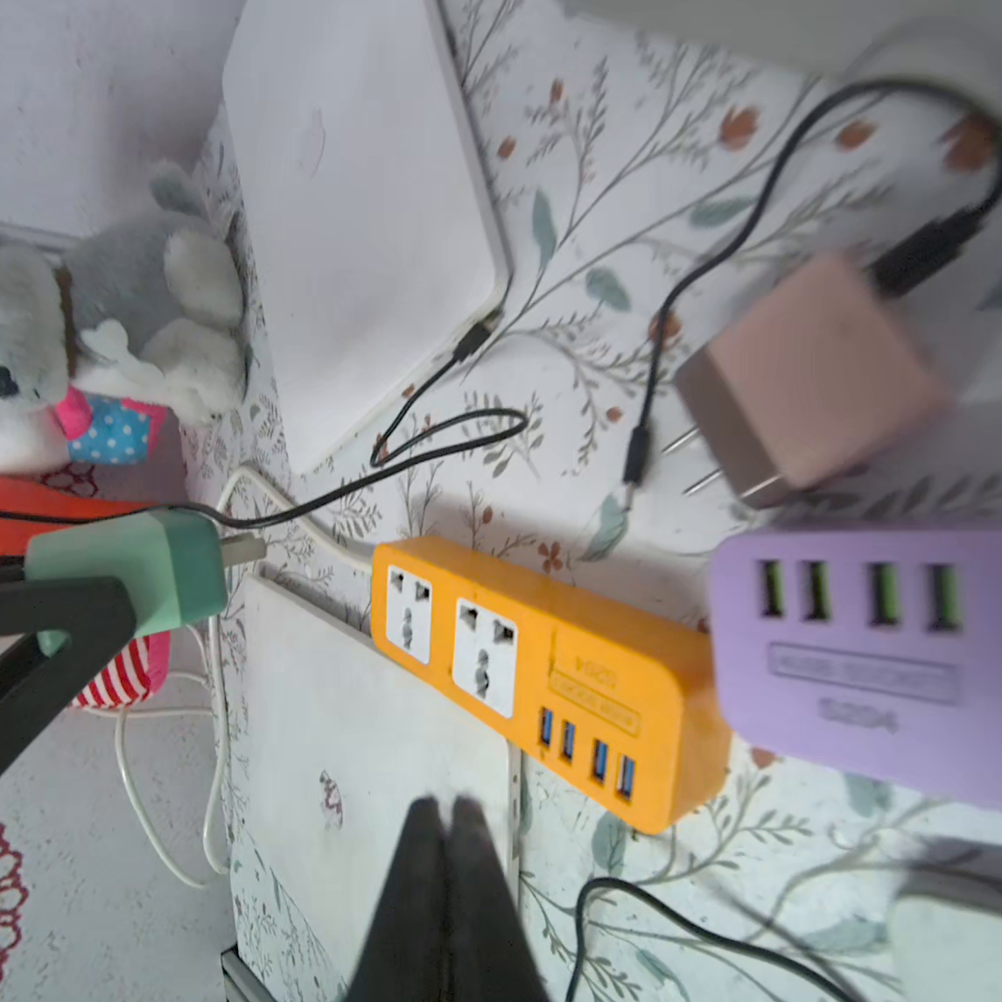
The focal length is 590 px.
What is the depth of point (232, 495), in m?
0.522
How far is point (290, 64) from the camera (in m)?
0.353
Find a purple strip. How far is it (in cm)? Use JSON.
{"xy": [976, 668], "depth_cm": 10.9}
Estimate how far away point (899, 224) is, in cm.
13.9
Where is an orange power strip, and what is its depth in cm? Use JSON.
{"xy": [546, 660], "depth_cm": 19.5}
